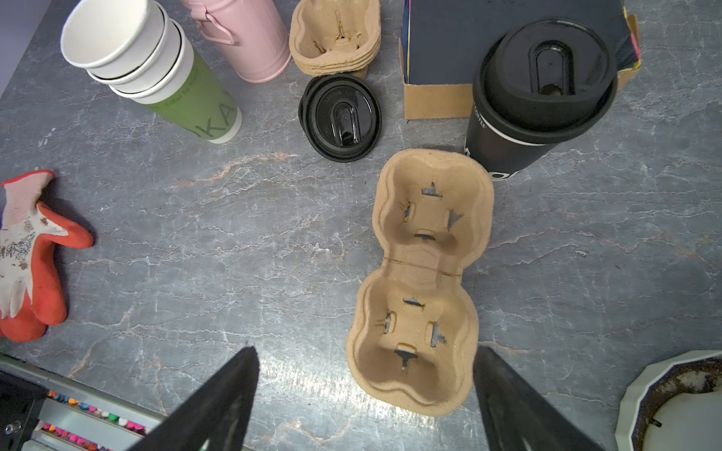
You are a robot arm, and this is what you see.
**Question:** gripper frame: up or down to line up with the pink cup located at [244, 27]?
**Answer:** Up.

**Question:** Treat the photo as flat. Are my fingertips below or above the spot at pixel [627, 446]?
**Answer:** Above.

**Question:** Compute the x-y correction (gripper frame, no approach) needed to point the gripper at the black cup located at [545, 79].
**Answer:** Right: 0.120 m / up: 0.091 m.

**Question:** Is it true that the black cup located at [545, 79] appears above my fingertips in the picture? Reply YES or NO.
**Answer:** YES.

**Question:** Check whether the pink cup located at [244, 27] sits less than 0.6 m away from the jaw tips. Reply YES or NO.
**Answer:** YES.

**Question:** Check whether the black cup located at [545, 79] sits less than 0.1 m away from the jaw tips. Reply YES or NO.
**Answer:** NO.

